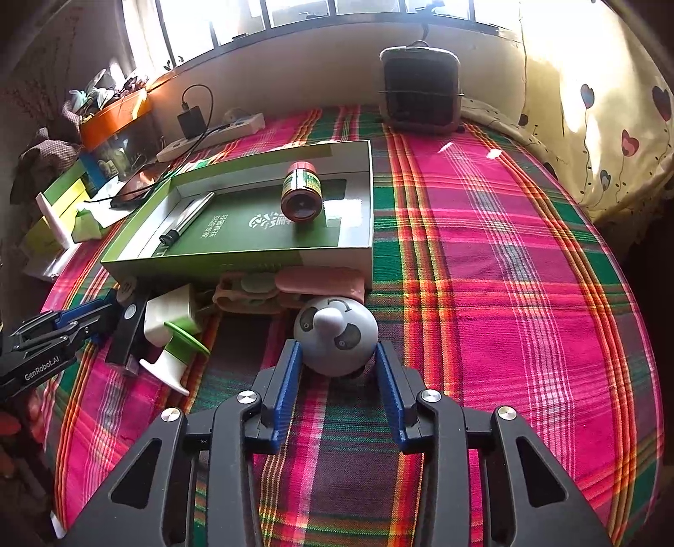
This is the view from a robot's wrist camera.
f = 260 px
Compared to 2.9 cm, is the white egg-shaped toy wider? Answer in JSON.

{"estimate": true}

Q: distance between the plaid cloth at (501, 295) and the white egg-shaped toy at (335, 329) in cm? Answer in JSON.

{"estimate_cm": 10.7}

